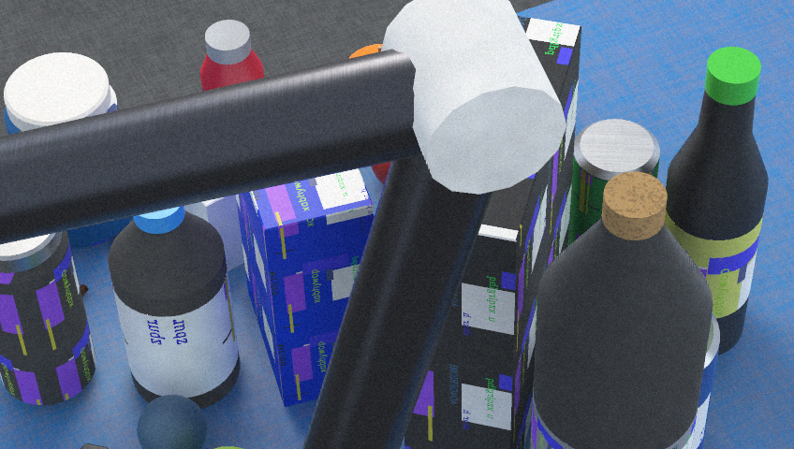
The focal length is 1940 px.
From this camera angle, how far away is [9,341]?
1.177 m

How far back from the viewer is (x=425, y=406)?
112.0 centimetres

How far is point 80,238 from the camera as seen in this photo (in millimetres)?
1303

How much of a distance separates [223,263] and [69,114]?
15.6cm

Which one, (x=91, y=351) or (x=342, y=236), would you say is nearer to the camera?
(x=342, y=236)

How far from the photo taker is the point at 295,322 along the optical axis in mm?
1165

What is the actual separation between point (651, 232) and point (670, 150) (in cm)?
45.5

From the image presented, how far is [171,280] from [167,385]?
3.76 inches

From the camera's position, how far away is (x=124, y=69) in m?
2.372

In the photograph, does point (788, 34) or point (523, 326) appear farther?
point (788, 34)

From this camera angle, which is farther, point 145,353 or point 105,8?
point 105,8

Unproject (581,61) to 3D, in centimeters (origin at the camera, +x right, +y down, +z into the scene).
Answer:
(13.6, -12.0, 142.6)

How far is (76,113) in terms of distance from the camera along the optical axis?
4.037ft

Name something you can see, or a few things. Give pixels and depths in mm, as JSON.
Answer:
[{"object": "ball", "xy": [171, 424], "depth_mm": 1168}]

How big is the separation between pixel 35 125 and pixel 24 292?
135mm

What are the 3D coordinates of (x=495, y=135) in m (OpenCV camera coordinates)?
(0.039, -0.035, 0.768)

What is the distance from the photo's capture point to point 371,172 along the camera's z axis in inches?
53.44

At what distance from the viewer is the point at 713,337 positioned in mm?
1115
